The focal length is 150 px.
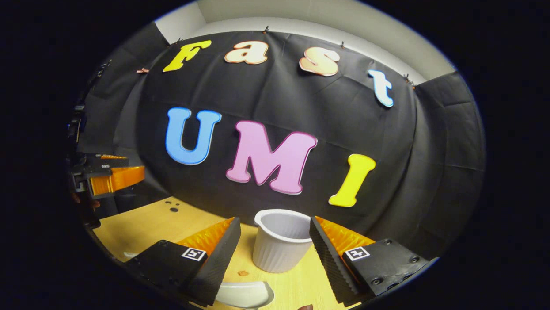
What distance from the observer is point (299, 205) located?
0.611 m

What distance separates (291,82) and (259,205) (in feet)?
2.117

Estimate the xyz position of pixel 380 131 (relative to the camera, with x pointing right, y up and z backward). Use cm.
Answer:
(51.1, 13.3, -54.0)

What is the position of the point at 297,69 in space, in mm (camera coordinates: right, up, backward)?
(103, 440, -522)

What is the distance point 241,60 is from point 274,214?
774 mm

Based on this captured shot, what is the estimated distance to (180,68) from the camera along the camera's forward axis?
50.5 cm

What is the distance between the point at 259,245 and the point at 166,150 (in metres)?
0.685

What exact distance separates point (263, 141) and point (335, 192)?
1.364 feet

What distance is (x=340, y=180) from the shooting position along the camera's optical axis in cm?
58.5

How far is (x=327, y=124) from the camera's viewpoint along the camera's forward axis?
21.74 inches

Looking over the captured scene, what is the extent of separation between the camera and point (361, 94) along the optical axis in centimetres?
52.2

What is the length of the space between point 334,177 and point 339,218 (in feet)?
0.880

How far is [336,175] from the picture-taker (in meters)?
0.582

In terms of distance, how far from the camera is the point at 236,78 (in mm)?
537

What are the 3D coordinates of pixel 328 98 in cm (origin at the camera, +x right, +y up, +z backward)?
(23.0, 27.8, -53.3)

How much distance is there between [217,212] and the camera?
64.7cm

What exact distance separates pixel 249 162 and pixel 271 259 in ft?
1.426

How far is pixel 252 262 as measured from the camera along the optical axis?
0.371 m
